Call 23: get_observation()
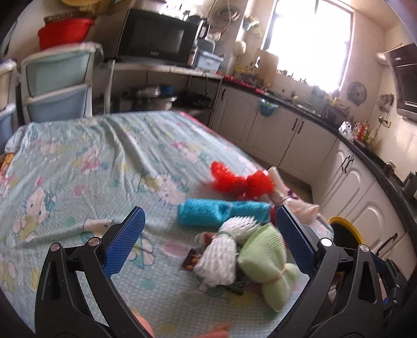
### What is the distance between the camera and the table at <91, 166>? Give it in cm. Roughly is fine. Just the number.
29

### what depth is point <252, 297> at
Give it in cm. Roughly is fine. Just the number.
17

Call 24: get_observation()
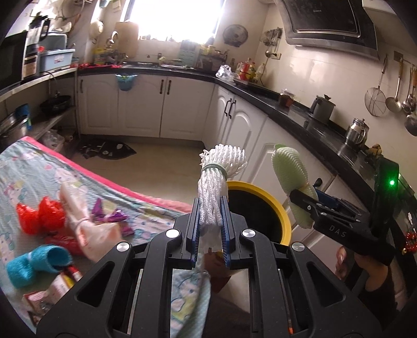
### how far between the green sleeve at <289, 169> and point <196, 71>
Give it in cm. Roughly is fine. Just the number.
149

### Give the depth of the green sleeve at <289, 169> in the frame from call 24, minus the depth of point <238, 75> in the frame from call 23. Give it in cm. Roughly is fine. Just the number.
-154

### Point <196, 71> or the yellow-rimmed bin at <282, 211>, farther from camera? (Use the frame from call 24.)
point <196, 71>

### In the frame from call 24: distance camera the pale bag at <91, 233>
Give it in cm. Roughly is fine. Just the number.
15

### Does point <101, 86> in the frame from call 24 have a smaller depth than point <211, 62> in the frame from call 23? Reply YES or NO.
YES.

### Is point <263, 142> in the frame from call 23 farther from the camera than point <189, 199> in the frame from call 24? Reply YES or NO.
YES.

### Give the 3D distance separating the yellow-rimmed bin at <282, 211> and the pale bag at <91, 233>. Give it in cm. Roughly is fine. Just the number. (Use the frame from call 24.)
47

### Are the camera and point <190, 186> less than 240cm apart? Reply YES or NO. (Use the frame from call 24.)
YES.

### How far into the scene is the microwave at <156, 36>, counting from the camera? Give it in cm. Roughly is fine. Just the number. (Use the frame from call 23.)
54

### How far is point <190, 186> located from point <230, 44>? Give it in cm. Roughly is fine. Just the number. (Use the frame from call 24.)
163

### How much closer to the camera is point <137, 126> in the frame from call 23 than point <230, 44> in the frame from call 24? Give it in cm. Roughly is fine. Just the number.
97

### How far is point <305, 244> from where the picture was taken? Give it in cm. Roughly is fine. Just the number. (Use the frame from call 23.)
7

